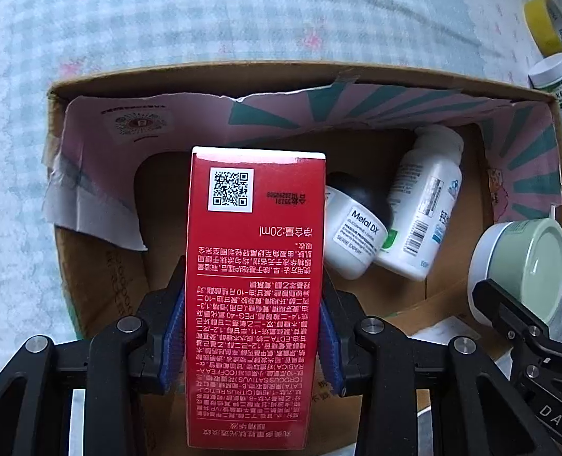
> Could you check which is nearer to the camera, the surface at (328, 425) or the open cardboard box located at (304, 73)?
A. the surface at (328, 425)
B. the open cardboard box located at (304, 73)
B
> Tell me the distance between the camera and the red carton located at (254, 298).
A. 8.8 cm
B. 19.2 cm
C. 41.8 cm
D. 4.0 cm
A
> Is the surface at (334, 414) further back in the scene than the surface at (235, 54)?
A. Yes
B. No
B
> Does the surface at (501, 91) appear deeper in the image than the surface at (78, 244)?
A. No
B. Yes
B
